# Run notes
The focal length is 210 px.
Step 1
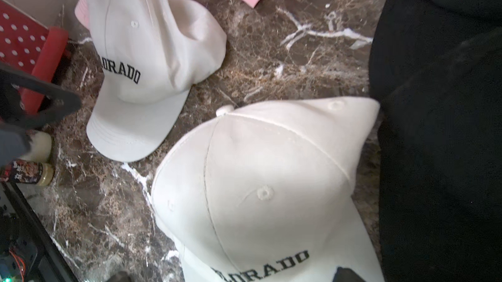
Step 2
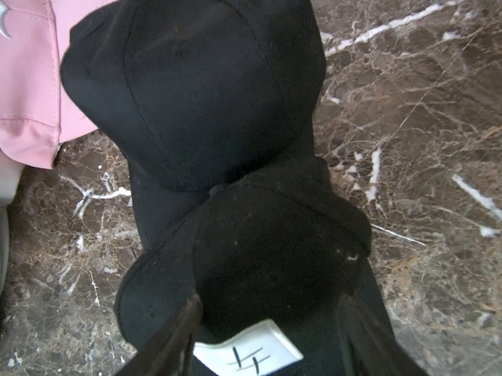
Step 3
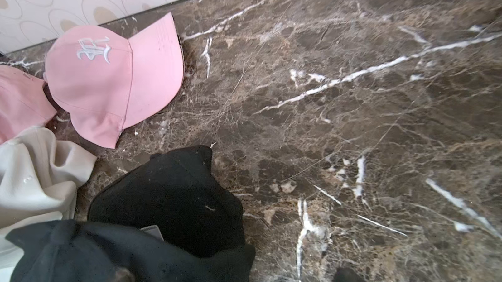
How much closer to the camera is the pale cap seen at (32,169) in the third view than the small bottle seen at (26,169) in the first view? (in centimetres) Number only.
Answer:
6.7
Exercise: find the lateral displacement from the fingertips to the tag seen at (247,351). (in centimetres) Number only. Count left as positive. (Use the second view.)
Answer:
1.2
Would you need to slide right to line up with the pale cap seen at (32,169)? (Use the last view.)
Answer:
No
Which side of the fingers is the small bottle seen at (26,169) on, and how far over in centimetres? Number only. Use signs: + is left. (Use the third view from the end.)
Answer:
33.6
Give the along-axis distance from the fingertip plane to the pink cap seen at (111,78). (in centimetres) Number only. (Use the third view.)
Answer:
25.3
